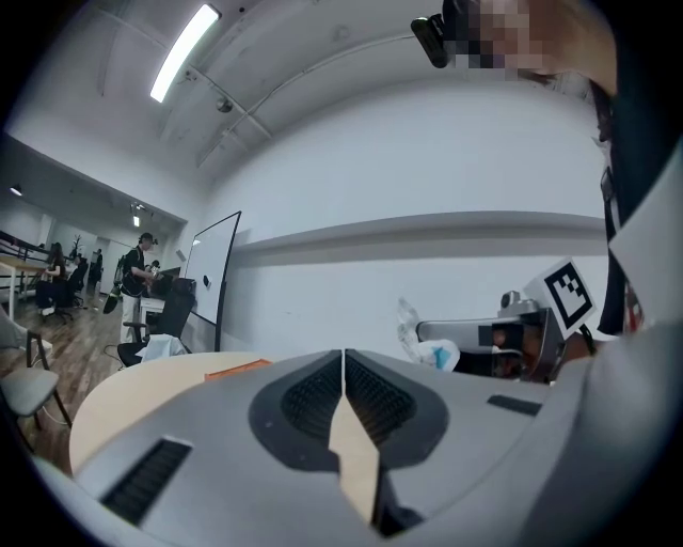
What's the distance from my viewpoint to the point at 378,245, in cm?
86.3 cm
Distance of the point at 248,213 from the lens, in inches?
51.9 in
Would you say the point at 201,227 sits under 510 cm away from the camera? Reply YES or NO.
YES
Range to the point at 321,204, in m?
0.914 m
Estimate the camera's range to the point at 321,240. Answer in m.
1.039 m
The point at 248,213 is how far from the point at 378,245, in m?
1.229 m
